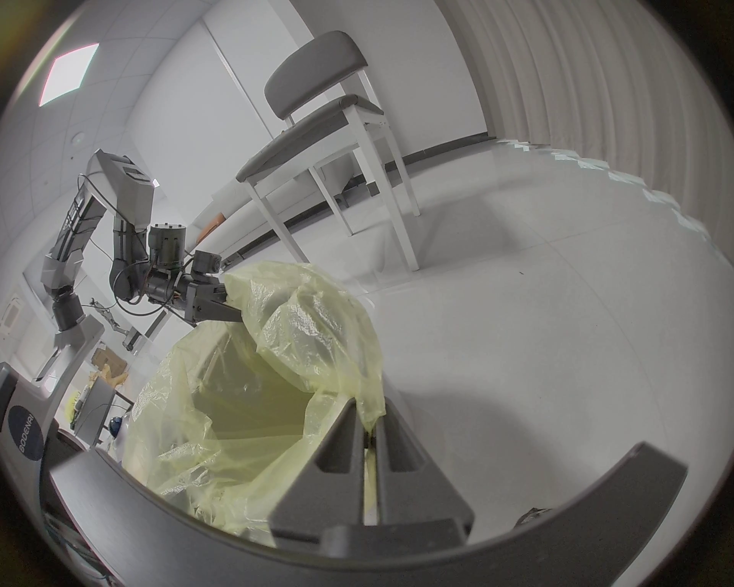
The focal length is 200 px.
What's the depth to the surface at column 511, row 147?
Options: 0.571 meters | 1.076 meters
1.076 meters
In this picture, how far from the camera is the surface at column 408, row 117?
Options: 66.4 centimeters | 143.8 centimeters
143.8 centimeters
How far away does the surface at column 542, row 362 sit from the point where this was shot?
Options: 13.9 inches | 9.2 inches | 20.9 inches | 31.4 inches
9.2 inches
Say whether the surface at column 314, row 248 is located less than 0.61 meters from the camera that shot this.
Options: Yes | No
No
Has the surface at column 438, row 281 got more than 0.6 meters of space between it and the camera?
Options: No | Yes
No
